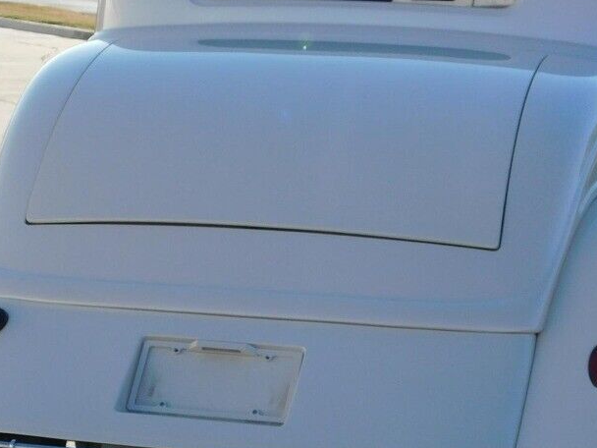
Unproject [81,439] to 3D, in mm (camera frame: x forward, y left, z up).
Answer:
(3694, 471, -468)

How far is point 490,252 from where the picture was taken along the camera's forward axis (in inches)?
150

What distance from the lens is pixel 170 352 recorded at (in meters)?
3.82

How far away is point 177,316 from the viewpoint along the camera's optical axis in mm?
3856

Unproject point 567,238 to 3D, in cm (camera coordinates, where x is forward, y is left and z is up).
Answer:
(388, -61, -3)

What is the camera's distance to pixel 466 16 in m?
4.76

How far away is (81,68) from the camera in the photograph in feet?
14.5

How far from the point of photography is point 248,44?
452cm

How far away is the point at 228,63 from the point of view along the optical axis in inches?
171

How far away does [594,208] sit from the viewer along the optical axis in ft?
13.3

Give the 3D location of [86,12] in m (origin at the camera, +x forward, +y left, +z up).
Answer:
(33.71, 4.22, 4.22)

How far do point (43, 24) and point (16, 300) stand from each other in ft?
79.1

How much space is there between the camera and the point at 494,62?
4.36 m
